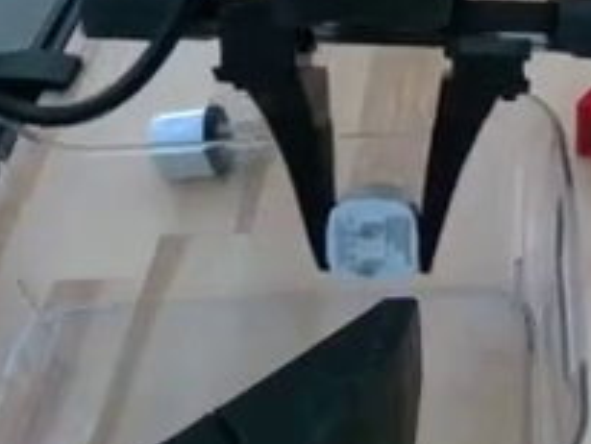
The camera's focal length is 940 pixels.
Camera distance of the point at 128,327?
44.7 centimeters

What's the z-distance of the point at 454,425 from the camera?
37.6 centimeters

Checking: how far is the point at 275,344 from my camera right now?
42.3 centimeters

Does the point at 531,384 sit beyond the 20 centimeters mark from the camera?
Yes

